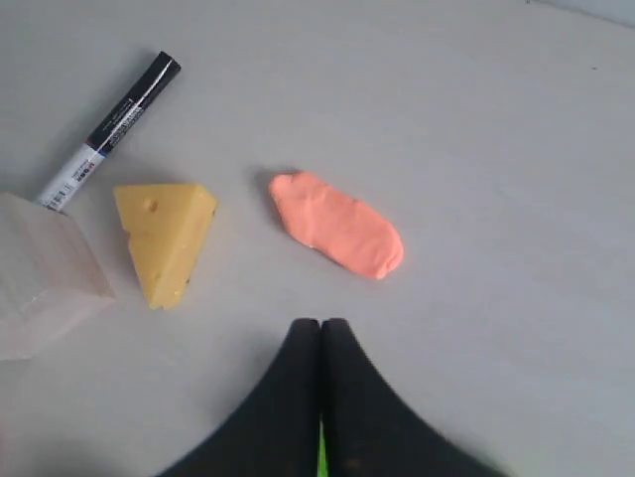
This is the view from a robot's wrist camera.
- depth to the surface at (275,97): 32.8cm
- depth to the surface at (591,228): 27.7cm
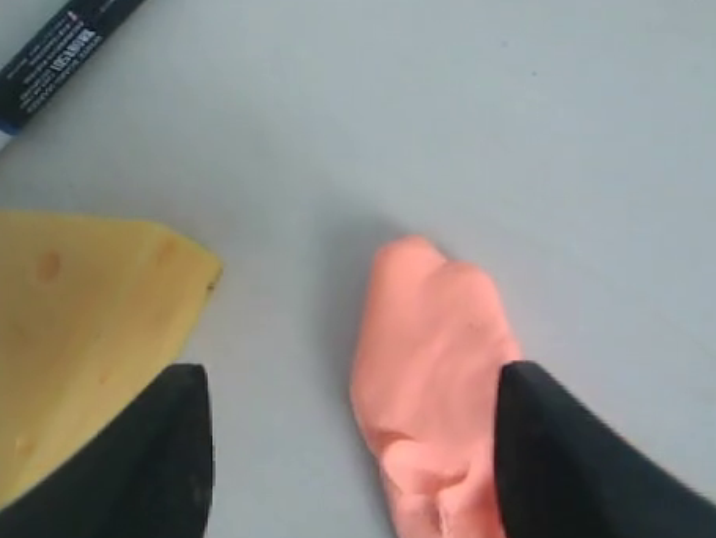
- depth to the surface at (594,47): 19.2cm
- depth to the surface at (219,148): 21.7cm
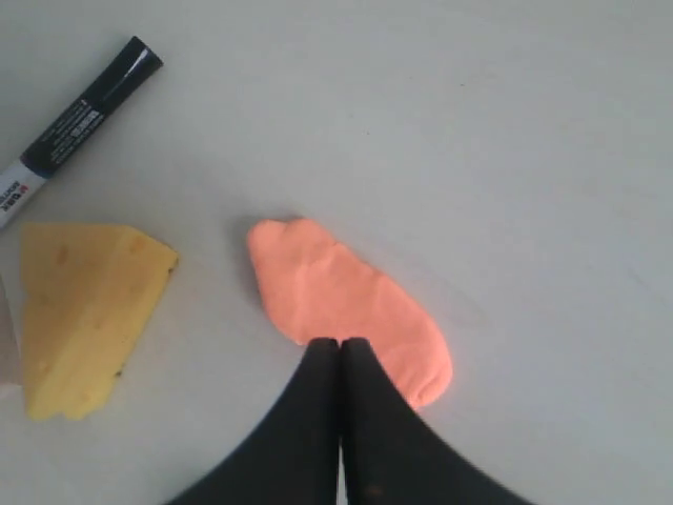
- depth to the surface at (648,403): 16.0cm
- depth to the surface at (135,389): 20.6cm
